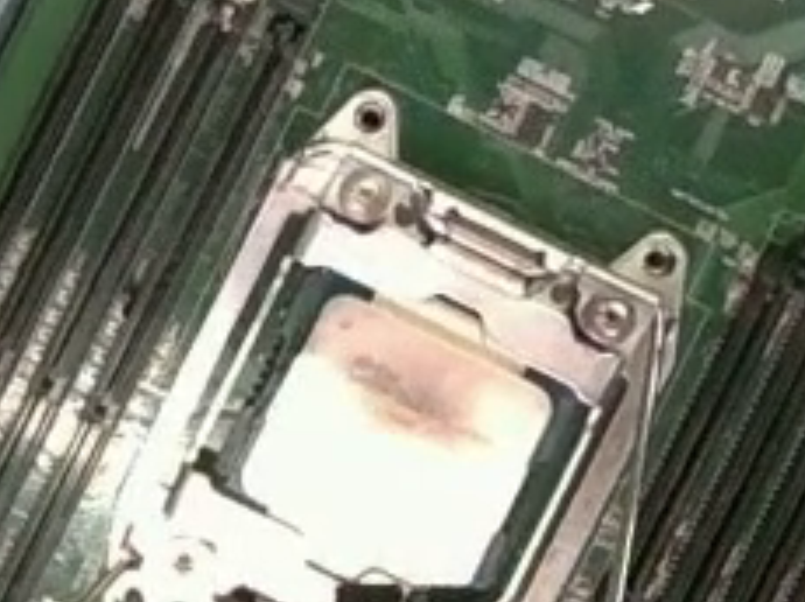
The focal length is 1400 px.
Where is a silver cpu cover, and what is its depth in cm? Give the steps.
Location: (414, 386)
Edges: (198, 333), (596, 530)
Size in pixels = sqrt((596 - 198)^2 + (530 - 333)^2) = 444 px
Physical size ≈ 7.6 cm
Distance from the camera = focal length * physical size / size in pixels = 1400 * 7.6 / 444 = 24.0 cm
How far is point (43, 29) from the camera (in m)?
0.243
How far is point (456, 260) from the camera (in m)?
0.236
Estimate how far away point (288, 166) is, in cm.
23.7
